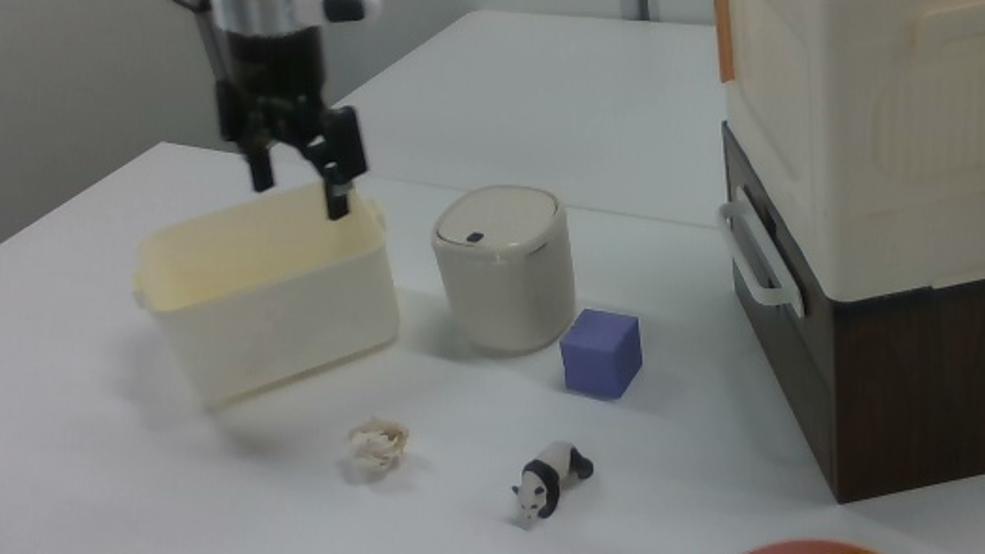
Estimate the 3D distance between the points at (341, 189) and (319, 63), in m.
0.108
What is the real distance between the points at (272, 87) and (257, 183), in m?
0.133
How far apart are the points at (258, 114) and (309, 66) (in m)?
0.069
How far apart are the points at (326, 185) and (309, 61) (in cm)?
10.6
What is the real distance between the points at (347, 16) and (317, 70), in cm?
5.8
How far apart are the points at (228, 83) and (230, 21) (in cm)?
10.6
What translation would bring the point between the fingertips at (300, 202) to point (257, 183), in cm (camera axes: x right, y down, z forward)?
-4.1, -1.8, 0.9
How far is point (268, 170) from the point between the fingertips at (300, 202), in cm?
4.8
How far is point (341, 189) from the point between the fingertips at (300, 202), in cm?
6.1
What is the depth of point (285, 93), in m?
0.930
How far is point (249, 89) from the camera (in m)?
0.931
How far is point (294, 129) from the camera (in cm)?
95.7
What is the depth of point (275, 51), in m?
0.912
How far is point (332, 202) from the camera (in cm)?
98.5
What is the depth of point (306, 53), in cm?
92.7
